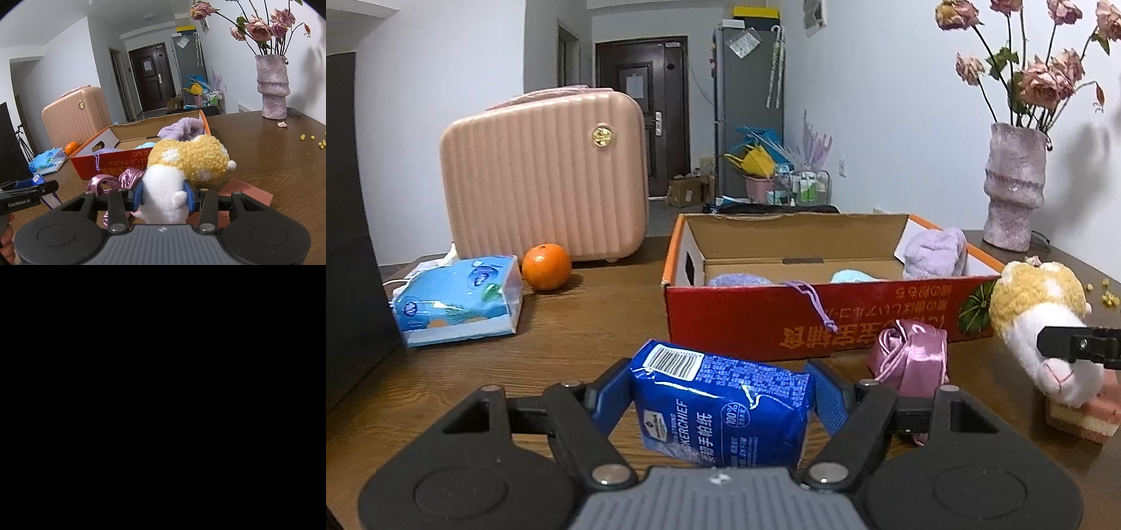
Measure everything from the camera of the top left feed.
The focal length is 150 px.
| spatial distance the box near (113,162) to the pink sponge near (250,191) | 0.8ft |
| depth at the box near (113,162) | 1.0ft |
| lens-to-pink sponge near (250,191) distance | 0.6ft |
